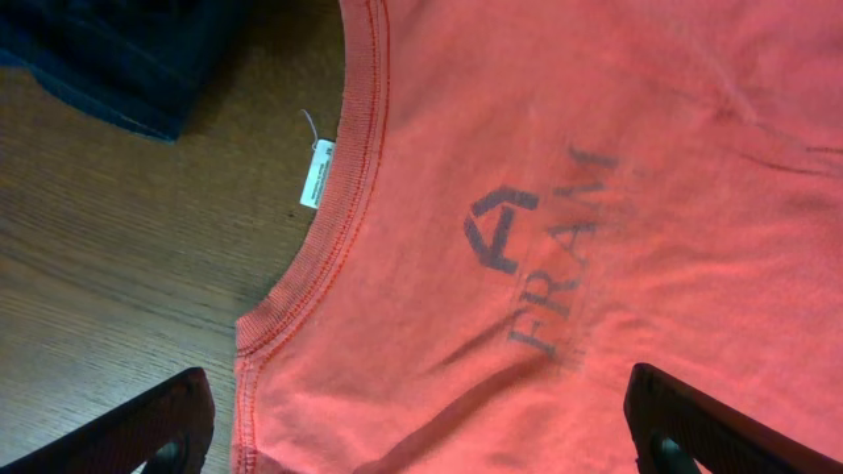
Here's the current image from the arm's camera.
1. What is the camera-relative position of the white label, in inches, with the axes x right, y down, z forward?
(-1.9, -1.5, 8.0)
